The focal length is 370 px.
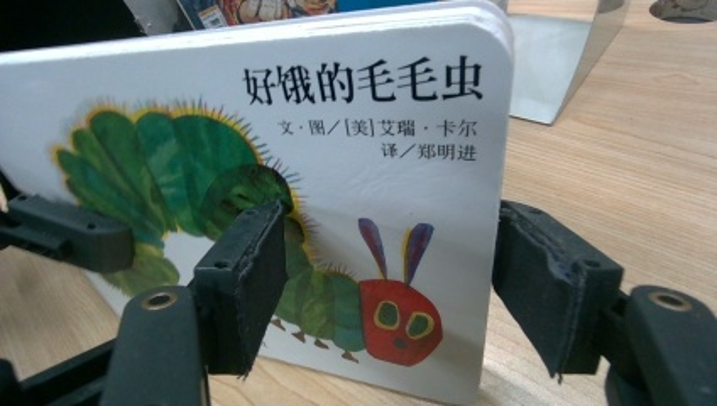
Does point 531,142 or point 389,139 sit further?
point 531,142

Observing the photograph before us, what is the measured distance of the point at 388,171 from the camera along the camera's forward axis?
0.078 meters

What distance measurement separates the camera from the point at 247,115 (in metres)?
0.082

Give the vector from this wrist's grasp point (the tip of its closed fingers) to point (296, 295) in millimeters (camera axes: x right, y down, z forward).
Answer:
(-28, 22, 1)

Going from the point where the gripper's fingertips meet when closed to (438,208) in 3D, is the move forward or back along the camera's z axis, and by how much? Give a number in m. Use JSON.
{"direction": "back", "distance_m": 0.033}

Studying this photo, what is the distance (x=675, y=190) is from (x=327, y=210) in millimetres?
180

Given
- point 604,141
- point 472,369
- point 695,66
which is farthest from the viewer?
point 695,66

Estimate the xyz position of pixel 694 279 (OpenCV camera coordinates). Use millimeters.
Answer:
(134, 31, 145)

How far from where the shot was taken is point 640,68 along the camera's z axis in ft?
0.781

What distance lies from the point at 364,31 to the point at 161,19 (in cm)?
32.0

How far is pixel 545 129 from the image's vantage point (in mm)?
220

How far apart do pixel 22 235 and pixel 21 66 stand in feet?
0.254

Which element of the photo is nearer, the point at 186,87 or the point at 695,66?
the point at 186,87

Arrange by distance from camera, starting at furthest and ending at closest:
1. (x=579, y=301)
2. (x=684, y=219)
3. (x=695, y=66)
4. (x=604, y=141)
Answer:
(x=695, y=66) > (x=604, y=141) > (x=684, y=219) > (x=579, y=301)

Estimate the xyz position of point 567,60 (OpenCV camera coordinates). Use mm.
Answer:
(147, -100, 257)

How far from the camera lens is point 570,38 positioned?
275mm

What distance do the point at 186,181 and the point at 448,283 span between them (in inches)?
2.90

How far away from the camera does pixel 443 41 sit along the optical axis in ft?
0.199

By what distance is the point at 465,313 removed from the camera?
0.306 ft

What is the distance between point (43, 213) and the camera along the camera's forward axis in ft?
0.452

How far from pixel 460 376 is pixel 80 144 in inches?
5.22

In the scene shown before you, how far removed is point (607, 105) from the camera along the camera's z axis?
0.221 m

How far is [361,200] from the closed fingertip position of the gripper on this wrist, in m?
0.030

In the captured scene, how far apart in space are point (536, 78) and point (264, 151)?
231 millimetres

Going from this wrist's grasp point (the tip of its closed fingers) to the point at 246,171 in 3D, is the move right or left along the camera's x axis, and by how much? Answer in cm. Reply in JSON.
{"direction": "left", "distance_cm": 3.6}

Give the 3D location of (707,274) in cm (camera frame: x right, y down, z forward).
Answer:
(13.9, 2.9, 14.6)

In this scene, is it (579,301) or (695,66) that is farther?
(695,66)
